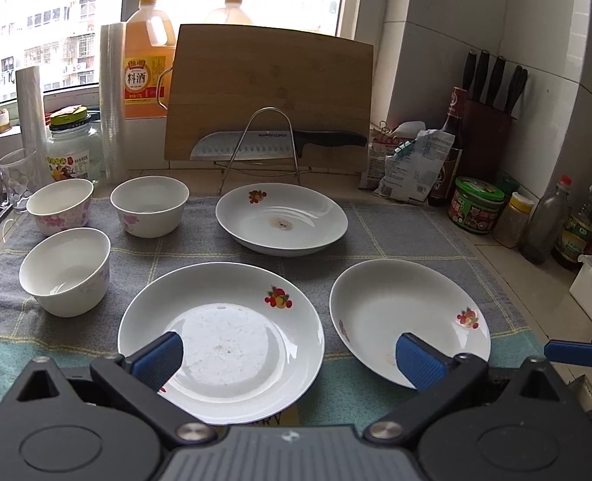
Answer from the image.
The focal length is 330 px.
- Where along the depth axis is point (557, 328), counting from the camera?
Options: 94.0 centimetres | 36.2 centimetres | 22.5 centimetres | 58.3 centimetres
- 36.2 centimetres
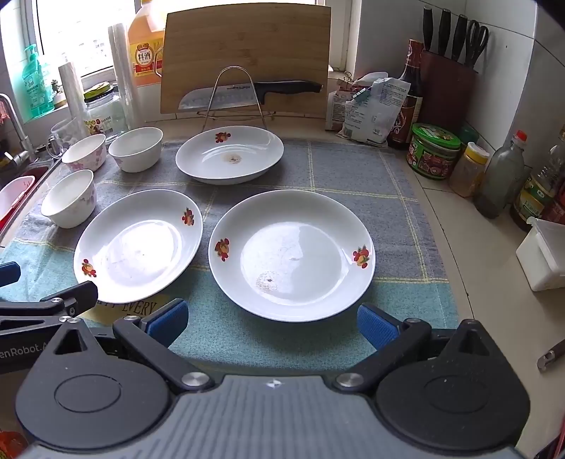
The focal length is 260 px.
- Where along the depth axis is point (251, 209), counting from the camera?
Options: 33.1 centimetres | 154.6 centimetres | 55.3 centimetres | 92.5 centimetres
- 33.1 centimetres
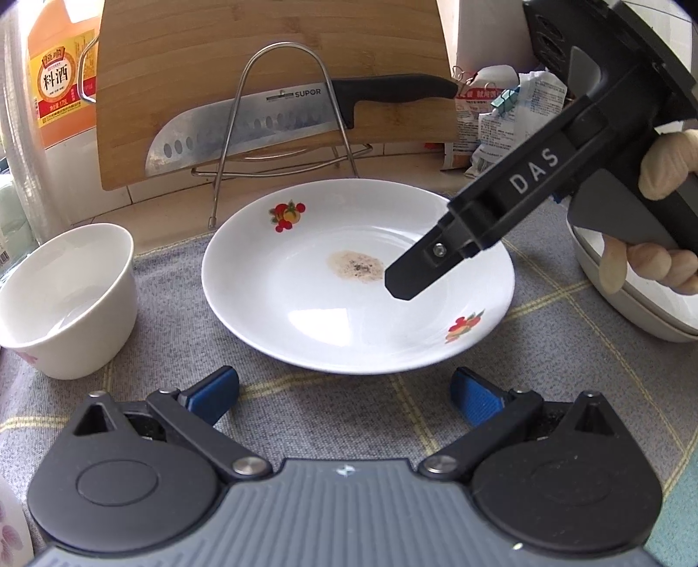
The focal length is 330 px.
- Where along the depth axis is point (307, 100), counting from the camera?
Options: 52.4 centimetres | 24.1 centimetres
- 24.1 centimetres
